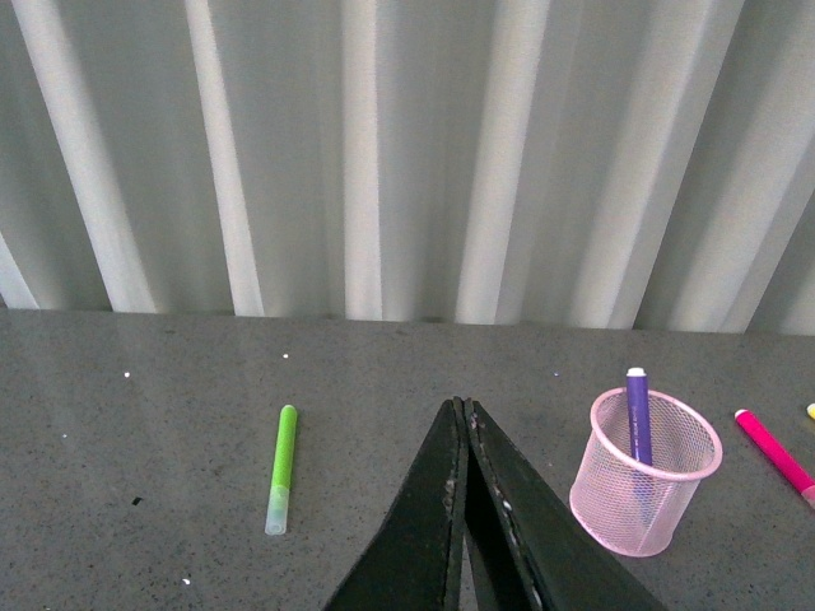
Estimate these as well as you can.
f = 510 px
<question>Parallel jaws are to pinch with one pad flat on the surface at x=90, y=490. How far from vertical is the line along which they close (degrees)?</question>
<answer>Approximately 0 deg</answer>
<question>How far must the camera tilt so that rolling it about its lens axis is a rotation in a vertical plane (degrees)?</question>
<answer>Approximately 29 deg</answer>
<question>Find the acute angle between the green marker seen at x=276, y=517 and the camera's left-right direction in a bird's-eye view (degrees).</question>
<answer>Approximately 84 deg</answer>
